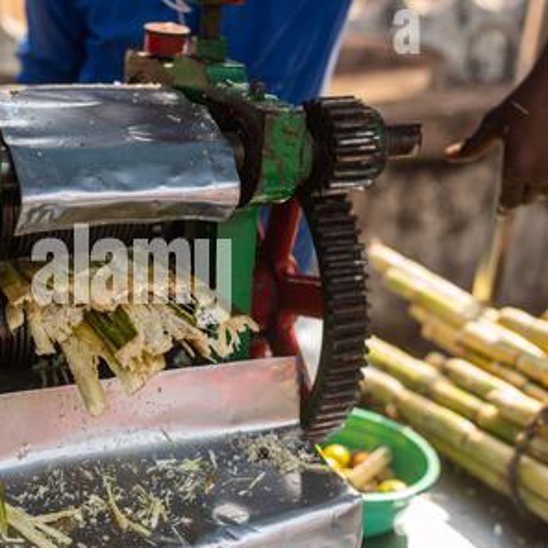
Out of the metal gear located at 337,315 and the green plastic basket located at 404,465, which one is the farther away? The green plastic basket.
